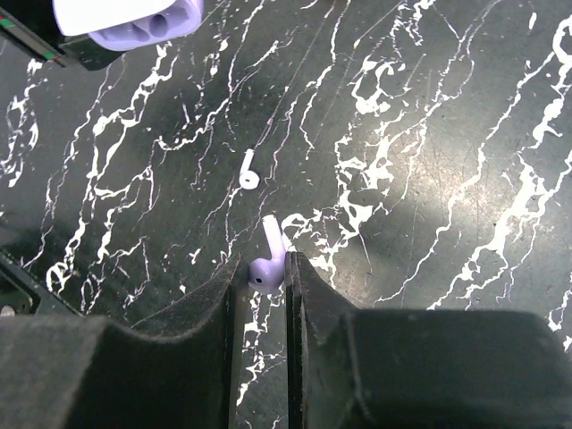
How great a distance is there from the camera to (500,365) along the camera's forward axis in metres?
0.031

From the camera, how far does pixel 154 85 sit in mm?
321

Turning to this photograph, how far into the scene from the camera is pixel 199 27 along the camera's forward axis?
304 millimetres

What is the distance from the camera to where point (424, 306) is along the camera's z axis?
0.869 feet

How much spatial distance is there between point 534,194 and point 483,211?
0.112ft

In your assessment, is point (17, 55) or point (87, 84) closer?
point (87, 84)

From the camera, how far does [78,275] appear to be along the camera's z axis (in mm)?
362

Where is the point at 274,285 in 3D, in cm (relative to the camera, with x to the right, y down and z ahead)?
(-0.5, 2.8, 14.3)

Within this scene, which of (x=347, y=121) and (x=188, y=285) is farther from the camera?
(x=188, y=285)

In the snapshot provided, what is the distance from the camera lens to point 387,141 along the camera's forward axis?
0.265 meters

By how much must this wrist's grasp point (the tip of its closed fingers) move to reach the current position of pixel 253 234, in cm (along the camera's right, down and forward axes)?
(-2.0, -0.2, 15.3)

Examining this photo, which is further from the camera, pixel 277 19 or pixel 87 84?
pixel 87 84

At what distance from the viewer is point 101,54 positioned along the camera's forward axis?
0.181m

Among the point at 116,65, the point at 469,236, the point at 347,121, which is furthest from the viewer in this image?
the point at 116,65

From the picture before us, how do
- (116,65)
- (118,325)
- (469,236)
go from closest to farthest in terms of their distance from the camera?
1. (118,325)
2. (469,236)
3. (116,65)

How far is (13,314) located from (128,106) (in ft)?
0.868

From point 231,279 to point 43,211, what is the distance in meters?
0.361

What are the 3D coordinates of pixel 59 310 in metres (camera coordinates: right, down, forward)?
(-0.246, 0.101, 0.377)

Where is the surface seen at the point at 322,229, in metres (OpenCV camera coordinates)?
(0.029, 0.009, 0.284)

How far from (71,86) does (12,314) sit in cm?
25.6

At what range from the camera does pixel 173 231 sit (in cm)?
32.5

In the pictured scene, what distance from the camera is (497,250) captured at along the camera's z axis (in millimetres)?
248

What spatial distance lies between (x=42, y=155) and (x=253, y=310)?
278 millimetres

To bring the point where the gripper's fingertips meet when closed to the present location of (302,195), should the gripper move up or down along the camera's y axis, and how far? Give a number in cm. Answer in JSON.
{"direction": "up", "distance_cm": 3.5}

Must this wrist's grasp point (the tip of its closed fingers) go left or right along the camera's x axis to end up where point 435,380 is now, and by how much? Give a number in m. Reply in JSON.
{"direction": "right", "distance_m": 0.021}

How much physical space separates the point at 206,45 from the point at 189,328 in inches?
11.69

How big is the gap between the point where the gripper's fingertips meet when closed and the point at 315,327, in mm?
85
